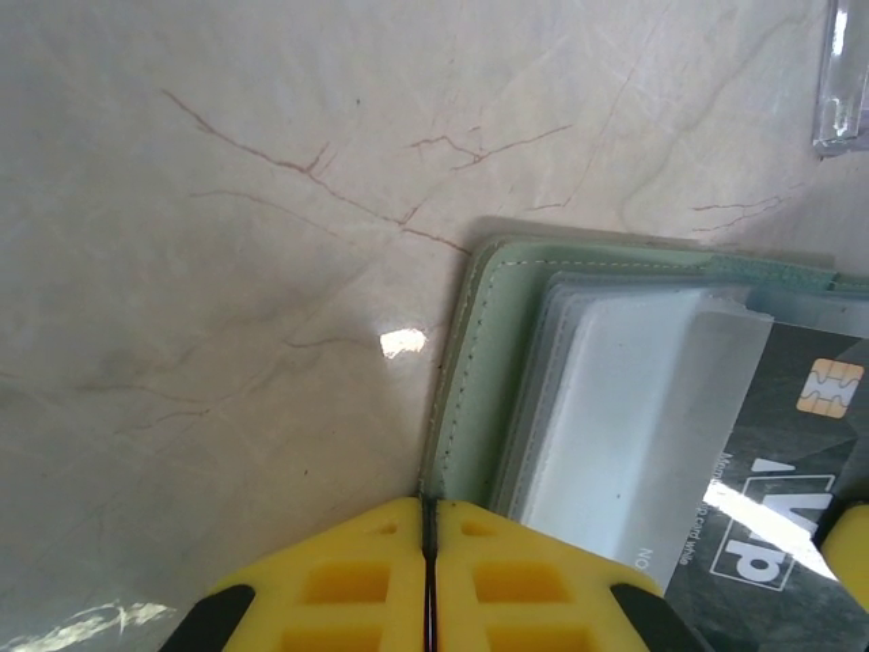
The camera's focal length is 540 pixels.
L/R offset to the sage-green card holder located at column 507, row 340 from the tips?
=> 1.2 cm right.
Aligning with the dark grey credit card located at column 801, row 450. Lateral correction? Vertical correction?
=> 7.4 cm right, then 0.4 cm up.
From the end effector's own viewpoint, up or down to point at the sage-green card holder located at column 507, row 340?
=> Up.
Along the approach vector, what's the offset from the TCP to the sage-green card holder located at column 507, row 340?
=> Roughly 0.8 cm.
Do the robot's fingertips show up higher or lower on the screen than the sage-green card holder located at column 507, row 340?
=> Lower.
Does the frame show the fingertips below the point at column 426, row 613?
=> No.
